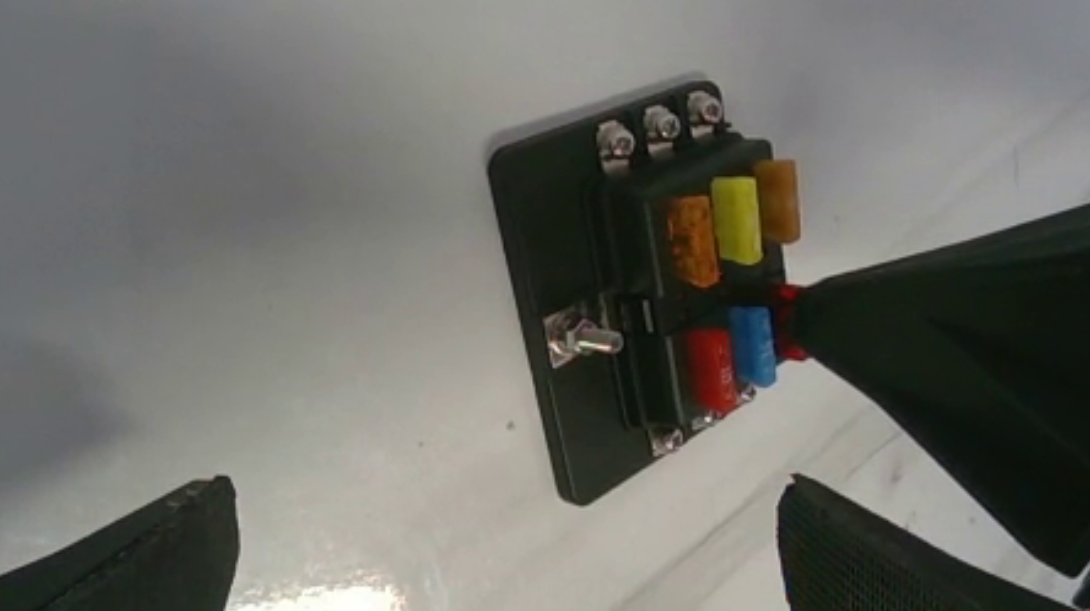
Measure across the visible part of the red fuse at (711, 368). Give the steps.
Physical span ≈ 1.9 cm
Edge pixels: (706, 330), (717, 413)
Apparent span = √((717 − 706)² + (413 − 330)²) = 84 px
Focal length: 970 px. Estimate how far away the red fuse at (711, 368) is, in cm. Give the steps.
Depth = focal length × physical span / apparent span = 970 × 1.9 / 84 = 21.9 cm
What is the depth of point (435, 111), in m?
0.184
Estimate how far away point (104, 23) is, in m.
0.145
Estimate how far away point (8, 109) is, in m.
0.139
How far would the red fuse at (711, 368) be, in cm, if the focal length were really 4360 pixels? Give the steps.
Depth = focal length × physical span / apparent span = 4360 × 1.9 / 84 = 98.6 cm
